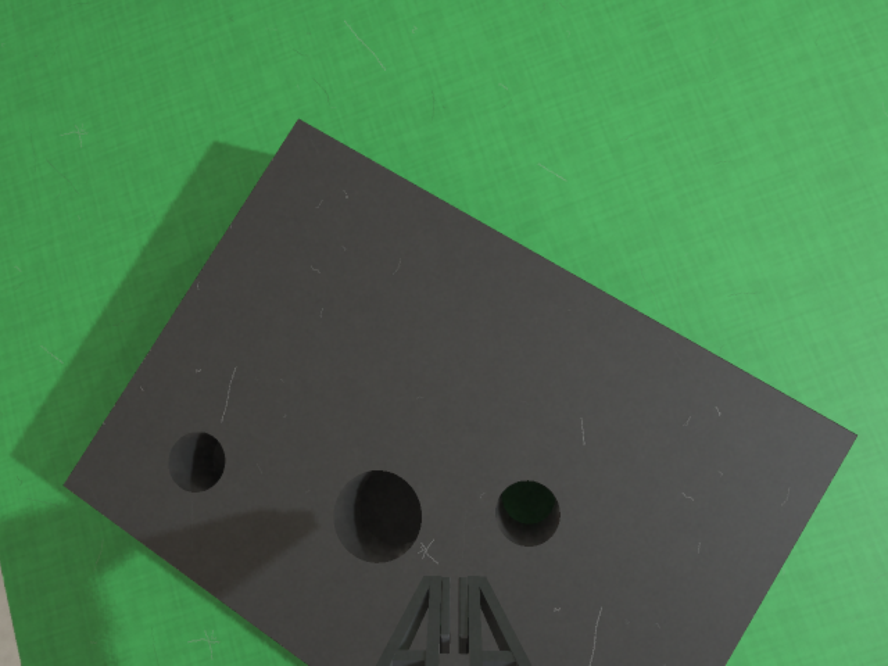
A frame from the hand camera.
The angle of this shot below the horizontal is 79 deg.
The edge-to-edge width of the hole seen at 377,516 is 29 mm.
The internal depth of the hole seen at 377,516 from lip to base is 35 mm.
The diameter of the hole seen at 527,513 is 20 mm.
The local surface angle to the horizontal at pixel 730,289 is 0 deg.
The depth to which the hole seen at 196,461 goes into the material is 33 mm.
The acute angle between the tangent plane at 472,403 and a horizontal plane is 0 deg.
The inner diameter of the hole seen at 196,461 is 20 mm.
